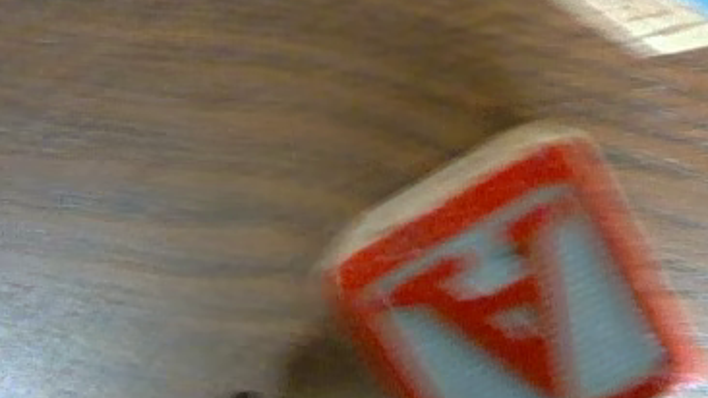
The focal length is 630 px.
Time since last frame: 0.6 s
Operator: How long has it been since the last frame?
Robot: It has been 0.6 s since the last frame.
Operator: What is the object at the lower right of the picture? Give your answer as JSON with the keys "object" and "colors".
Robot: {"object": "toy letter block", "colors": ["red", "white", "light wood"]}
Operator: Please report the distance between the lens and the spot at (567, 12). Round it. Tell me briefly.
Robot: Close to 0.09m.
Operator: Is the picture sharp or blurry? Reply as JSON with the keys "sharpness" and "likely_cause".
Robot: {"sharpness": "blurry", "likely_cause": "motion"}
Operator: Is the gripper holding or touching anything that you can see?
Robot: No gripper can be clearly seen in this photo, so I can't see it holding or touching anything.
